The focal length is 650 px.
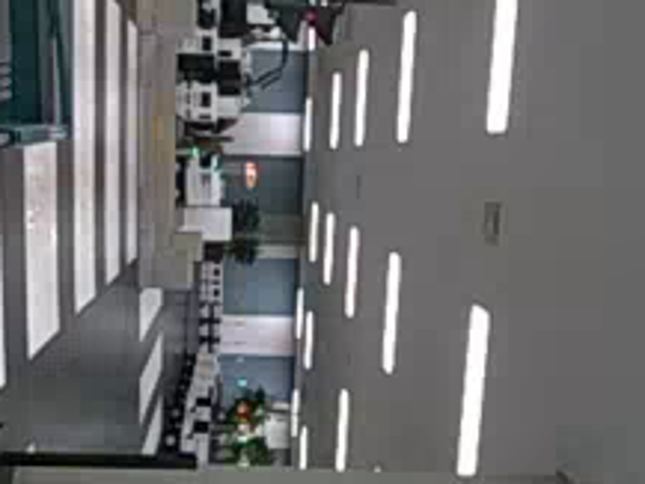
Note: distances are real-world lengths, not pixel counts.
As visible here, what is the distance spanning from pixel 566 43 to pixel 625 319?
58.36 inches

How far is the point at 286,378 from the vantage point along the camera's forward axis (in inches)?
432.45

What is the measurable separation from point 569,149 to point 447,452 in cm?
256.1

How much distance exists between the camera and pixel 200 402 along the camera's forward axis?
10045mm

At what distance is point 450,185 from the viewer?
17.057 ft

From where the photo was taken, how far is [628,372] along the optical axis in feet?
9.39

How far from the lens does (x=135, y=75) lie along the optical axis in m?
5.92

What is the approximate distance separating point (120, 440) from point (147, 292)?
1.94m

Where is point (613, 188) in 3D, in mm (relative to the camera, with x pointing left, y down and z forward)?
(-1265, -234, 3038)

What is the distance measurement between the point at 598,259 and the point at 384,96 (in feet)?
15.51

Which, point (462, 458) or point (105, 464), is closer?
point (105, 464)

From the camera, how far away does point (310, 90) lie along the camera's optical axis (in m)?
10.83

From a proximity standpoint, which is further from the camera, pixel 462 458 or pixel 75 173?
pixel 462 458

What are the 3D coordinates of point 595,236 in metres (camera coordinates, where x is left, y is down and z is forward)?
(-1.239, -0.025, 3.159)

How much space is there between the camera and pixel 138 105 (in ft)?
20.42

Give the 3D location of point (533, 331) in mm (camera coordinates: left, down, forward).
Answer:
(-1140, 495, 3722)

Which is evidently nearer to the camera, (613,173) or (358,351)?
(613,173)

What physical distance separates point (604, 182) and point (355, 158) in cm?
600.1

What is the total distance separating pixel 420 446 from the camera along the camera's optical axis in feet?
18.37

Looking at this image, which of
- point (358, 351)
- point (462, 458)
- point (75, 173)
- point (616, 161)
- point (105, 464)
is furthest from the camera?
point (358, 351)

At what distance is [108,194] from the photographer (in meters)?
4.92

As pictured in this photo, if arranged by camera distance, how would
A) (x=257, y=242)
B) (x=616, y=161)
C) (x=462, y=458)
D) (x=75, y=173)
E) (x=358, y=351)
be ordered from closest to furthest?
(x=616, y=161), (x=75, y=173), (x=462, y=458), (x=358, y=351), (x=257, y=242)

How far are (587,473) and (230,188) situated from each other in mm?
8690
